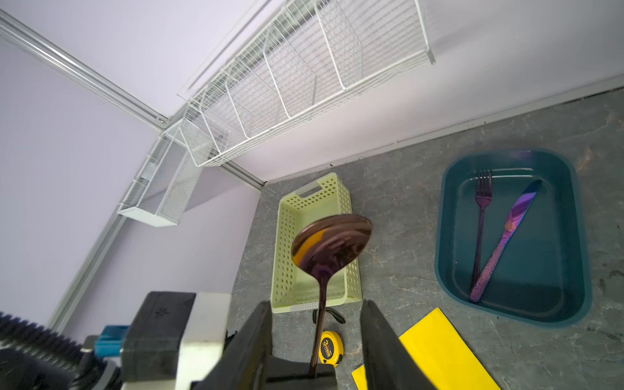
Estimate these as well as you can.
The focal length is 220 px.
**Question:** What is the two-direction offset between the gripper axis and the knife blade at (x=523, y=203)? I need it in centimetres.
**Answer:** right 35.6 cm, down 10.3 cm

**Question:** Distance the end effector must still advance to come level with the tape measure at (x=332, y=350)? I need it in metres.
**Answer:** 0.193 m

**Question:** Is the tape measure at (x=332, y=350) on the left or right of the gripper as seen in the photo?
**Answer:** right

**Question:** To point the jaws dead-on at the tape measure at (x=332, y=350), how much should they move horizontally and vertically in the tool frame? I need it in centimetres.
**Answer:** right 3.7 cm, down 38.3 cm

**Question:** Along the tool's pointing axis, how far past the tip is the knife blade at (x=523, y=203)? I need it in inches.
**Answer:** 10.0 in

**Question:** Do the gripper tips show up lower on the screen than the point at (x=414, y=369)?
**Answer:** no

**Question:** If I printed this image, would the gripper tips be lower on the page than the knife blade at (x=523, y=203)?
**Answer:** yes

